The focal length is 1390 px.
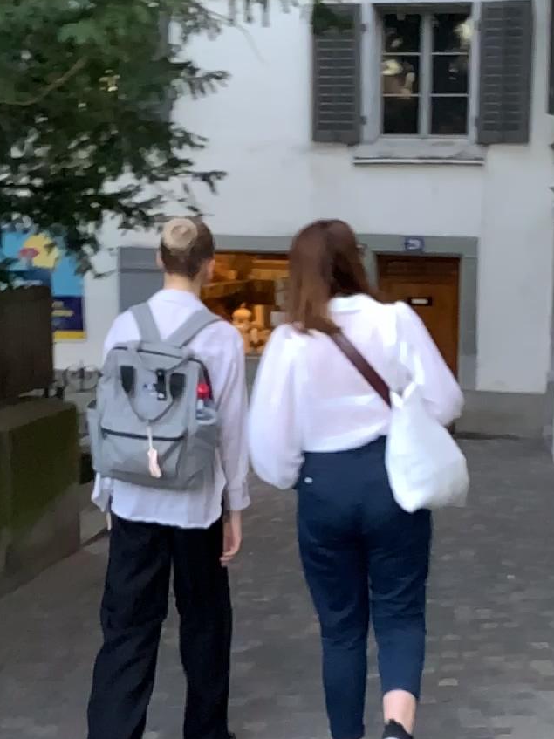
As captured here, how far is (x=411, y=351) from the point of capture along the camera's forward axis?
12.7 ft

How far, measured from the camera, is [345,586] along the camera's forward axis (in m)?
4.00

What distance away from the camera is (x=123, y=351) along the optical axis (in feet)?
13.3

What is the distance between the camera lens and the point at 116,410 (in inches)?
159

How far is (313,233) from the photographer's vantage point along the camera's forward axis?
13.1 ft

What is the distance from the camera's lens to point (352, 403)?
3887 millimetres

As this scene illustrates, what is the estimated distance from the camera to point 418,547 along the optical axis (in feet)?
13.1

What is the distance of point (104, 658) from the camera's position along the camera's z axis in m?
4.14
